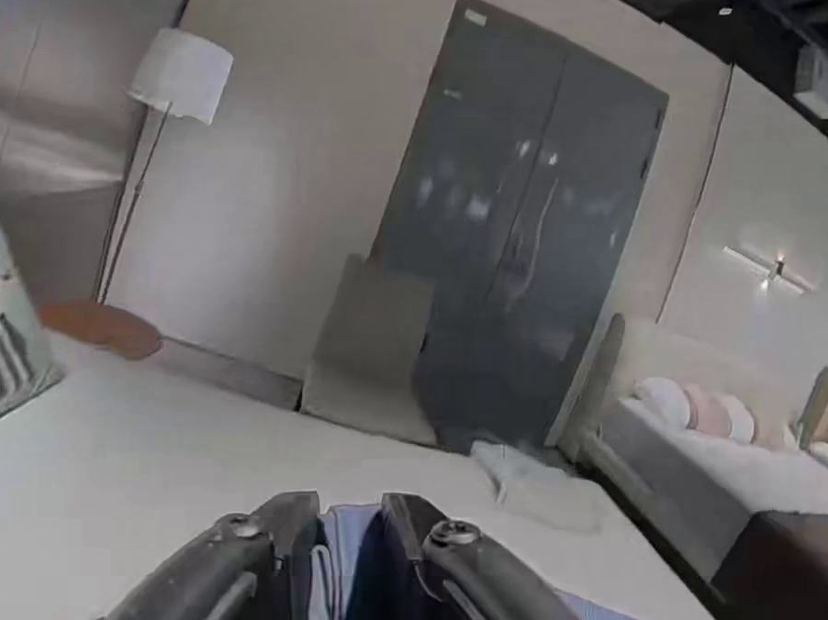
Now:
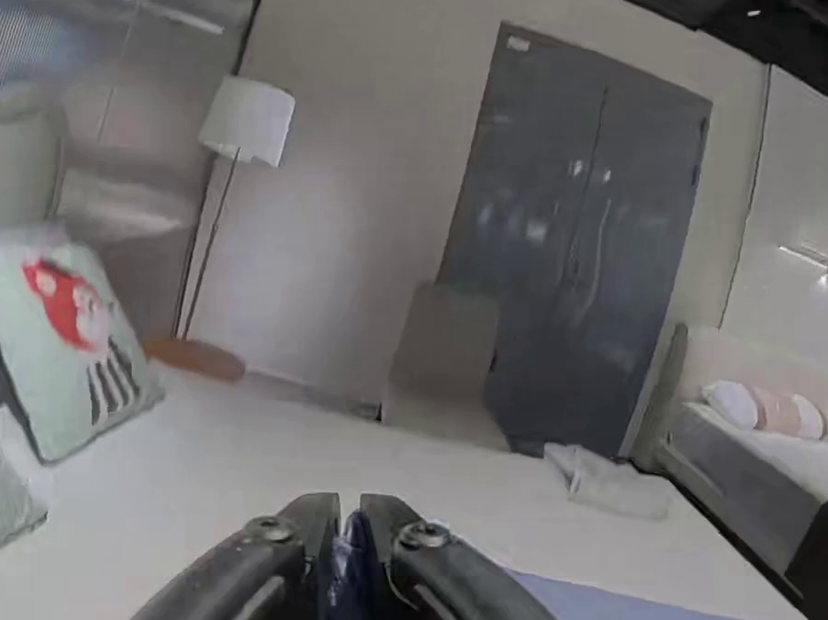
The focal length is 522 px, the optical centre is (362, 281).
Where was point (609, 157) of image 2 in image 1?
[558, 140]
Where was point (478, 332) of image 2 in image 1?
[409, 314]
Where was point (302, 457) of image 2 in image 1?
[209, 452]
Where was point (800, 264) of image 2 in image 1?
[742, 266]
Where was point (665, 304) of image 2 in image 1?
[604, 293]
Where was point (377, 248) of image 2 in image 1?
[310, 217]
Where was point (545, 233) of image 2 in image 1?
[487, 212]
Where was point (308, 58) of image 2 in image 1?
[254, 13]
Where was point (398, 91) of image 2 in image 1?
[345, 55]
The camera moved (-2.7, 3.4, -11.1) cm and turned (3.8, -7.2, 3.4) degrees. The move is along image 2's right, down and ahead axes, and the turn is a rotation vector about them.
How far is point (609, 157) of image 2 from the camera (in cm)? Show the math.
Same point in image 1: (558, 140)
Lens distortion: too large to triangulate
Depth by eye: about 278.2 cm
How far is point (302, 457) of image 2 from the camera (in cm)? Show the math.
Same point in image 1: (209, 452)
Lens distortion: too large to triangulate
Depth by eye: about 107.2 cm
